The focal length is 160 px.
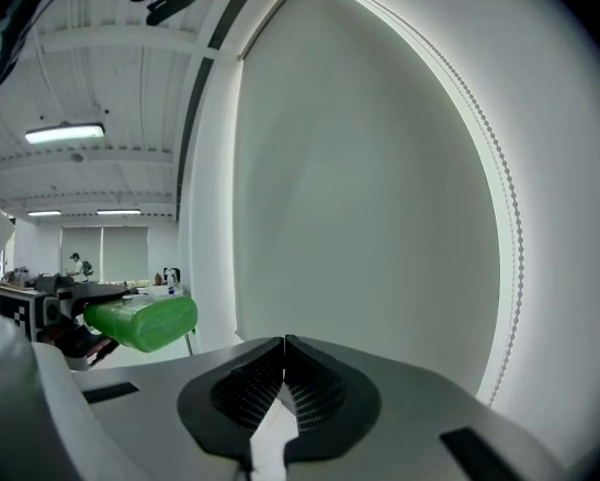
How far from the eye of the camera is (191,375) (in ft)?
0.146

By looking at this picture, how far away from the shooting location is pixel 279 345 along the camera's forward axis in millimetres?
85

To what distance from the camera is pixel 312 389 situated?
2.66 inches

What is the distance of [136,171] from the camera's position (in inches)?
85.62

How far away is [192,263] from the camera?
2.015 ft

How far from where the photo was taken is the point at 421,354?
158 mm
